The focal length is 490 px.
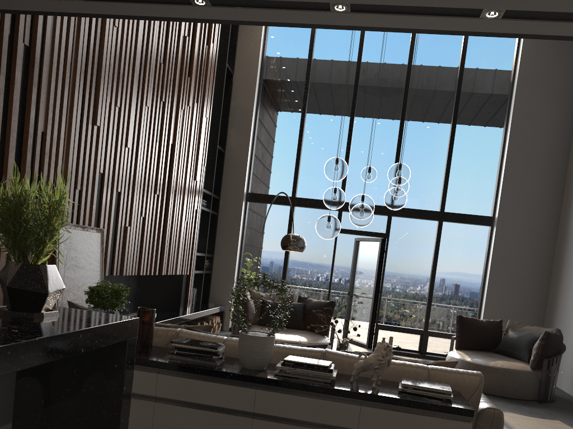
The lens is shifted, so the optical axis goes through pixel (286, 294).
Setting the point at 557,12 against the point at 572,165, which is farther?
the point at 572,165

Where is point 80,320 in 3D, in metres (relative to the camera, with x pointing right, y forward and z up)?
(-0.47, 1.11, -0.06)

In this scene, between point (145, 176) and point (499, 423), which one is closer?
point (499, 423)

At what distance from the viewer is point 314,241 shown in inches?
345

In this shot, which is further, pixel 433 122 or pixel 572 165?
pixel 433 122

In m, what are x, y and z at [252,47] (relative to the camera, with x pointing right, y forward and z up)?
(-0.59, 8.51, 4.29)

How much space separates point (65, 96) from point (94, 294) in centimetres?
186

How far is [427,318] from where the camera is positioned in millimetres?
8428

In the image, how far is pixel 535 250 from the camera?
7.97 metres

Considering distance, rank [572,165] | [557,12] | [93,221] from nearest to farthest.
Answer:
[557,12] → [93,221] → [572,165]

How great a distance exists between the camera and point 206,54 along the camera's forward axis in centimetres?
670

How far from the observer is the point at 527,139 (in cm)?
791

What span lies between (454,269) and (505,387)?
290cm

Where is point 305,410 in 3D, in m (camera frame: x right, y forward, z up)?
(0.10, 2.66, -0.64)

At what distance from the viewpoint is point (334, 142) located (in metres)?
8.63

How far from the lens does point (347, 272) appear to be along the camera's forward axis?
25915mm

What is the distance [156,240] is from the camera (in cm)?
585

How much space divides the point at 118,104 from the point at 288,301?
3011mm

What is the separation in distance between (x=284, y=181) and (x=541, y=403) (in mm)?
5403

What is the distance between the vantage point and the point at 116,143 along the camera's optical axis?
15.4ft

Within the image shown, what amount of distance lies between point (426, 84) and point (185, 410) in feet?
25.0

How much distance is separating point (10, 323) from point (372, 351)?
7846mm

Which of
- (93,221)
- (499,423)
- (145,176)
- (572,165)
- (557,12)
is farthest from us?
(572,165)
